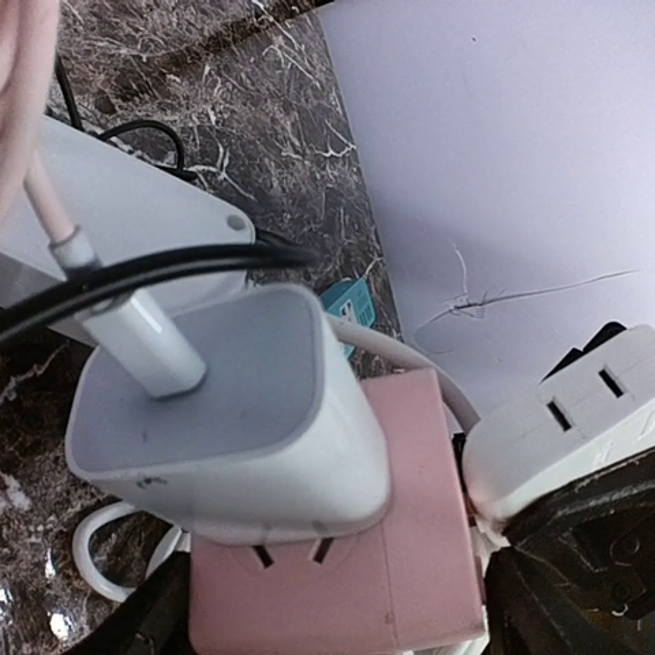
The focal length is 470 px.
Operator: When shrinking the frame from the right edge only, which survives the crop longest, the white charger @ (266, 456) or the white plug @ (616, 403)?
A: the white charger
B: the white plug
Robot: A
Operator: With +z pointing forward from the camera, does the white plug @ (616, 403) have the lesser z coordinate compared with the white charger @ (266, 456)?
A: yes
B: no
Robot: B
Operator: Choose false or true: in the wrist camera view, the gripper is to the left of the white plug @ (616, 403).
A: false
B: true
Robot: B
